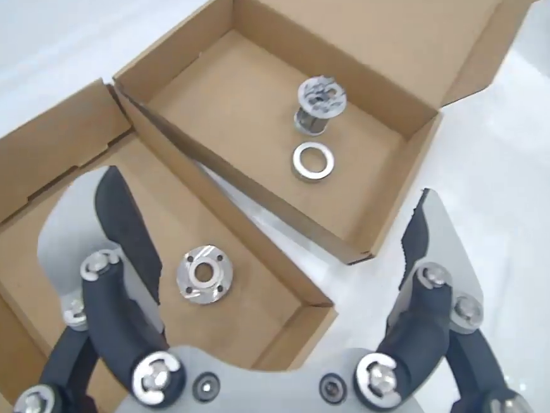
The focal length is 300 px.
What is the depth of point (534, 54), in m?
1.32
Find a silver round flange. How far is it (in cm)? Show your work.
Location: (205, 273)
Edge pixels: (178, 287), (231, 263)
Size in pixels = sqrt((231 - 178)^2 + (287 - 263)^2) = 58 px
Actual size: about 5.8 cm
Distance from the camera = focal length * actual size / size in pixels = 300 * 5.8 / 58 = 30.0 cm
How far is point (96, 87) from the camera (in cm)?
28.2
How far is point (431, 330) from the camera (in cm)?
7.1
